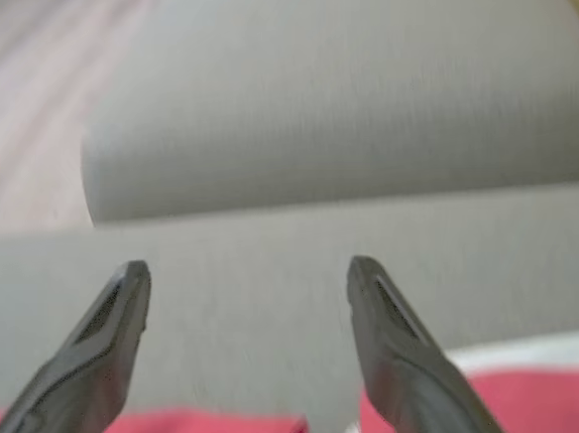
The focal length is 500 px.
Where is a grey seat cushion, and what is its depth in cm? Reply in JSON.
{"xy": [364, 62], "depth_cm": 49.1}
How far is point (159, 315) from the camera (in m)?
0.306
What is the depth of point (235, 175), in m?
0.509
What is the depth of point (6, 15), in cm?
215.2
